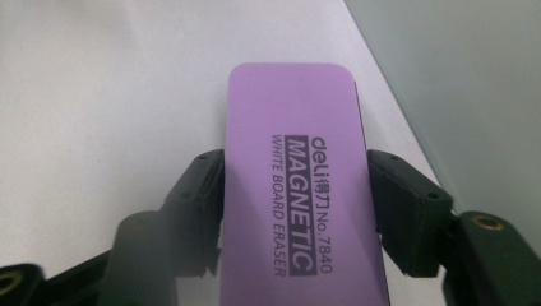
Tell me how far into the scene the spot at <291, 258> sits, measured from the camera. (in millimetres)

73 millimetres

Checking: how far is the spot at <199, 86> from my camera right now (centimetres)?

13.9 centimetres

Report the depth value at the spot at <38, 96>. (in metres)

0.134 metres

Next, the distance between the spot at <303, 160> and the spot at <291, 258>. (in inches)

1.1 inches

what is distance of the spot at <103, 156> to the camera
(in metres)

0.124 metres

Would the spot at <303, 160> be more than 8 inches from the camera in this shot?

nope

